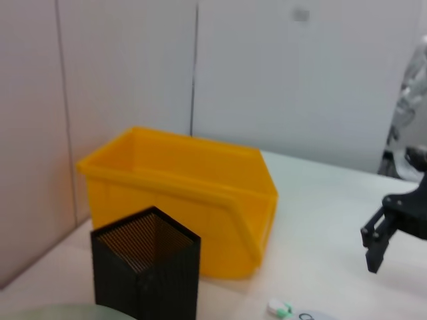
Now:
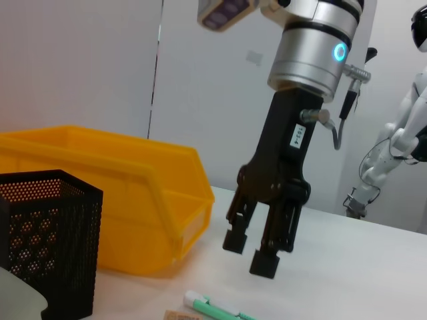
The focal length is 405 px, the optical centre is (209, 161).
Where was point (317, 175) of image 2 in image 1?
[365, 135]
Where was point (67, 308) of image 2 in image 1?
out of view
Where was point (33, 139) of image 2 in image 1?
[109, 153]
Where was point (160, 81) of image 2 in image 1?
[203, 46]
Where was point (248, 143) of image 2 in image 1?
[294, 106]
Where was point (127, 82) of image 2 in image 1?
[174, 57]
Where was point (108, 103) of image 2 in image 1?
[159, 85]
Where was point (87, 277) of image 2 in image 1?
[191, 304]
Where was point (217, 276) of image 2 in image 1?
[288, 272]
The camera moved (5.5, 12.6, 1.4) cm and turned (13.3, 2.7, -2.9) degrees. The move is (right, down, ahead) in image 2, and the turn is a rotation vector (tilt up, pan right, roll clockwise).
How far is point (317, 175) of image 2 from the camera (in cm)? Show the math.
Same point in image 1: (365, 135)
Lens distortion: small
Corrected for the turn = (365, 135) rotated by (-13.3, -2.7, 2.9) degrees = (344, 237)
Disparity in y = 237 - 175 = 62 px
Pixels from centre = 237 - 161 = 76 px
Depth = (focal length × move down - pixels from centre × move ahead) / disparity = (405 × 12.6 - 76 × 1.4) / 62 = (5103 - 106.4) / 62 = 4996.6 / 62 = 80.6 cm
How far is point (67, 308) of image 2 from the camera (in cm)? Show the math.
Same point in image 1: out of view, so can't triangulate
Depth ≈ 32.4 cm
